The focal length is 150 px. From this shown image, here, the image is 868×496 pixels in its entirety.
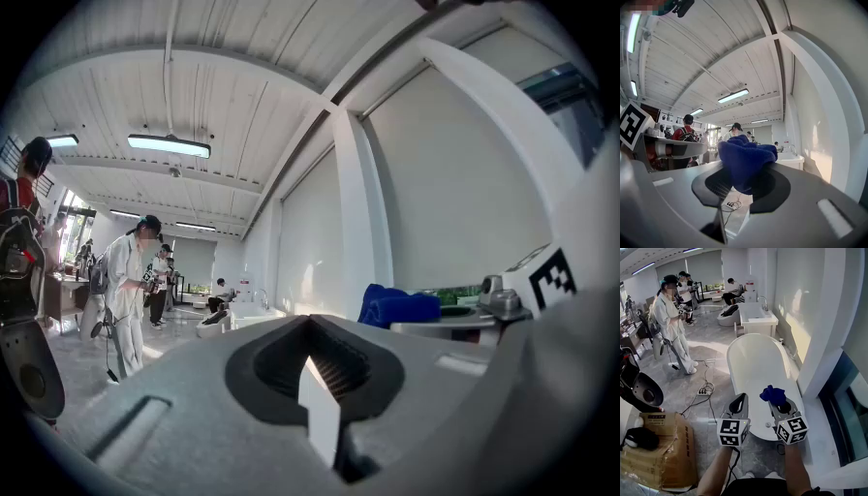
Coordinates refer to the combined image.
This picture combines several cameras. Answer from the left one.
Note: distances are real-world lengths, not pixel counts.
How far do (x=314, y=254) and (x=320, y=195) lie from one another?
0.672 metres

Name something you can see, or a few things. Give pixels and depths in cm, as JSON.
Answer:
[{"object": "blue cloth", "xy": [399, 306], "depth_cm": 12.2}]

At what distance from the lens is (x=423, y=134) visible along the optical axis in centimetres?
64.5

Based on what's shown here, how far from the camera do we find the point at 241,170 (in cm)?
226.2

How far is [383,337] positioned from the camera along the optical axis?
0.064m

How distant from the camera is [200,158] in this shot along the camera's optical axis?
1.850 meters

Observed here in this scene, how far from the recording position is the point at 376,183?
2.998 feet

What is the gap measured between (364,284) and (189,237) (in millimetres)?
4971

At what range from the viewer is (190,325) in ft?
8.226

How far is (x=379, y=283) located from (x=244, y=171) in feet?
8.783

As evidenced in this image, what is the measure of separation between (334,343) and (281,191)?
8.845 ft

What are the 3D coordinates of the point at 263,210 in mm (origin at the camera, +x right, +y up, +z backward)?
(-1109, 802, -3231)

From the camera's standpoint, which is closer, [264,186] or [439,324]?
[439,324]

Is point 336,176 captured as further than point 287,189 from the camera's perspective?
No

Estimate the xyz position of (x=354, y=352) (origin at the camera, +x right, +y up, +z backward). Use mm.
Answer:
(20, -52, -60)

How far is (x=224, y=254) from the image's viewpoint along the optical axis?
4.089 meters

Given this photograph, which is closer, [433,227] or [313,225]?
[433,227]

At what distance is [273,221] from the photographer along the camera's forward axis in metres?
2.525
